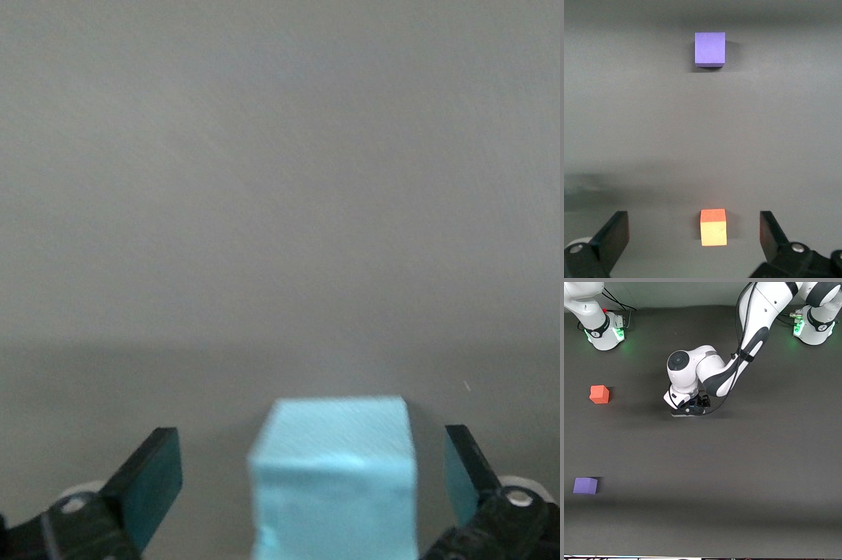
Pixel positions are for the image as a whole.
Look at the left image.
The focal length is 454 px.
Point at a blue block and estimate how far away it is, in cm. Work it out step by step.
Pixel: (333, 483)
Edge pixels: (251, 480), (417, 478)
Size in the image = sqrt((417 - 251)^2 + (480 - 478)^2) = 166 px
Real size ≈ 5.9 cm
Depth = focal length * real size / size in the image = 454 * 5.9 / 166 = 16.1 cm
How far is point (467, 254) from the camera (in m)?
0.20
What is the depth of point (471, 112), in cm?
19.3
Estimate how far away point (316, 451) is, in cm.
16.3
